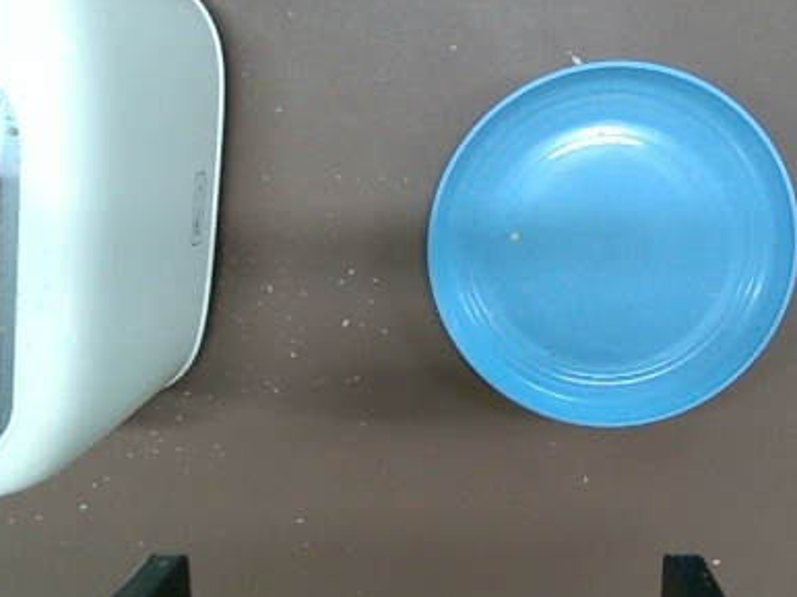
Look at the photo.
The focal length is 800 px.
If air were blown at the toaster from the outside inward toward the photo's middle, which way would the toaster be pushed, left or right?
right
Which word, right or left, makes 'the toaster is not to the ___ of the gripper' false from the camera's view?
left
